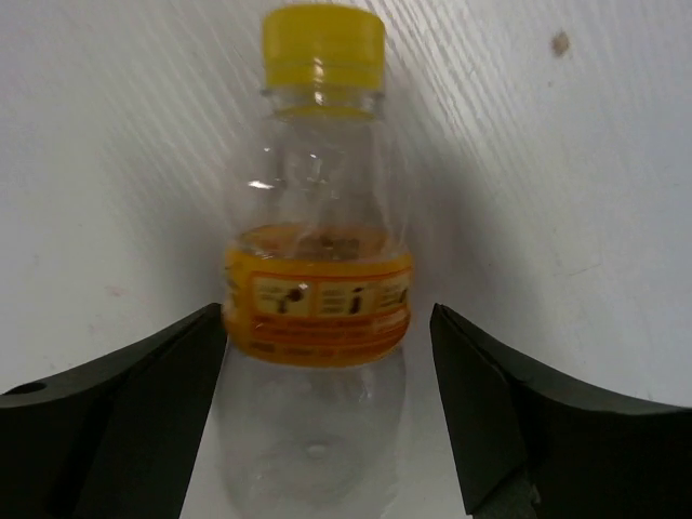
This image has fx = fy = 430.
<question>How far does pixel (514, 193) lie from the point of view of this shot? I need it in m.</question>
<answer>~0.141 m</answer>
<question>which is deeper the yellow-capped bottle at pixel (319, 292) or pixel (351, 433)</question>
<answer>pixel (351, 433)</answer>
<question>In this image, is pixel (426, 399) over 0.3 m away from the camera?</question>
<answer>no</answer>
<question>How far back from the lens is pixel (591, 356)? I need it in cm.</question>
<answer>~16.2 cm</answer>
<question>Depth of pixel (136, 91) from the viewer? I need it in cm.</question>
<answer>~13.8 cm</answer>
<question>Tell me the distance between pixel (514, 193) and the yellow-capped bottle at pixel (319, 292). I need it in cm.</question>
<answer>~8.0 cm</answer>
